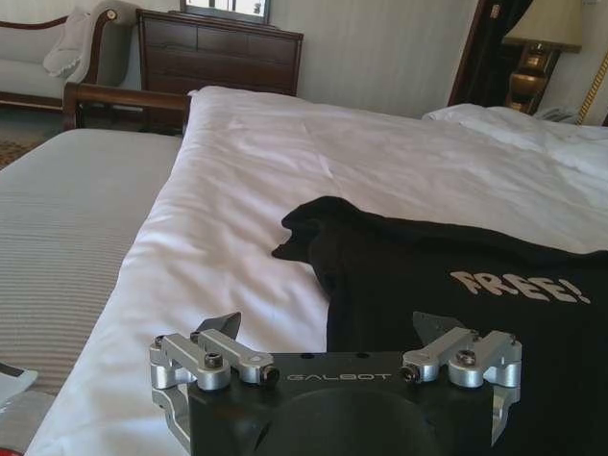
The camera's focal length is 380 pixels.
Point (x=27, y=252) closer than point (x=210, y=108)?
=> yes
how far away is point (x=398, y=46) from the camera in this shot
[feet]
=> 11.2 ft
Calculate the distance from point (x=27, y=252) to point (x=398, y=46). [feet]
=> 11.4 ft
